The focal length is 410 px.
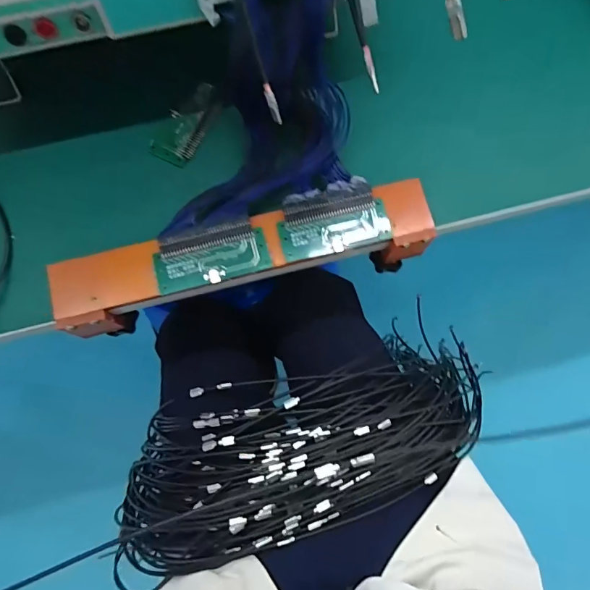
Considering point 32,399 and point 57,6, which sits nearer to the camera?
point 57,6

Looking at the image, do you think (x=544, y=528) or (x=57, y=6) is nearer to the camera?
(x=57, y=6)

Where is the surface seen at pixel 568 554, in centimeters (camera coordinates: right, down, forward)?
(35.1, 33.3, 50.7)

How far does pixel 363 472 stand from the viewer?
418 mm

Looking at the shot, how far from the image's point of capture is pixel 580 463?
0.533 meters

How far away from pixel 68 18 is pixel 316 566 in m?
0.480

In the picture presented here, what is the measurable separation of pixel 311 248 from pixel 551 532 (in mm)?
515

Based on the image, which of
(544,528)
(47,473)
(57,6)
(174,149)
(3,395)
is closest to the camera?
(57,6)

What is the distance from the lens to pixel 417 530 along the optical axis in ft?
1.239

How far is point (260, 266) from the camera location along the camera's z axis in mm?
363

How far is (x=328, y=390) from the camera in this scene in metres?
0.444

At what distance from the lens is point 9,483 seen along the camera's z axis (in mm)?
1356

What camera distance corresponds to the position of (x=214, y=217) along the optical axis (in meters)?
0.366

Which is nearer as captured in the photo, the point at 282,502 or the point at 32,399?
the point at 282,502

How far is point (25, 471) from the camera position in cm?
138.7

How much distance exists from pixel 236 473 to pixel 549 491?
0.443m

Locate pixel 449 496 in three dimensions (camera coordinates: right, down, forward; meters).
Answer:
(0.160, 0.208, 0.416)

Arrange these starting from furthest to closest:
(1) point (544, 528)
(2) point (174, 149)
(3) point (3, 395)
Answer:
(3) point (3, 395) → (1) point (544, 528) → (2) point (174, 149)

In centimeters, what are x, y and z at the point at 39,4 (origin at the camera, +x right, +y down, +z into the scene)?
(-17.4, -19.9, 29.6)

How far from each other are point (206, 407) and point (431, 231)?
0.980ft

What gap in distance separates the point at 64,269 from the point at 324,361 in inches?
12.82

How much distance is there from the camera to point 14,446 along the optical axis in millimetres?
1337

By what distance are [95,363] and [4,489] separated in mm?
478
